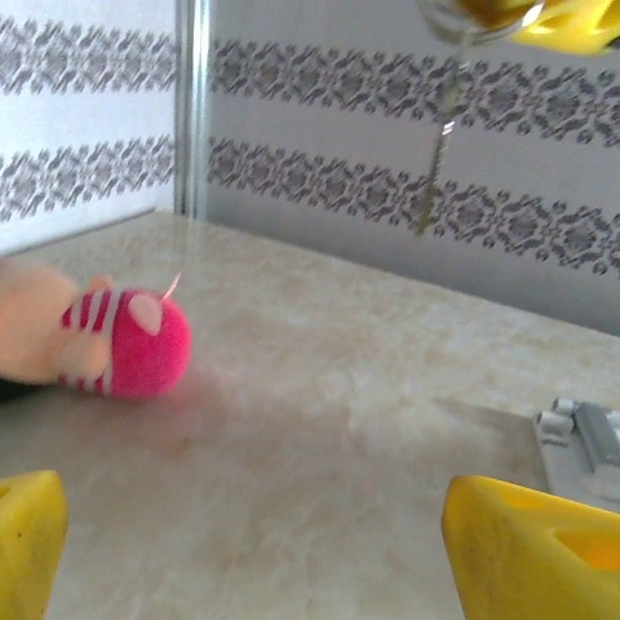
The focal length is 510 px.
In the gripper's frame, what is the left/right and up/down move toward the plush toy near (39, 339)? left 131 mm, then down 78 mm
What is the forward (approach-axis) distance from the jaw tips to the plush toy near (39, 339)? 203 mm
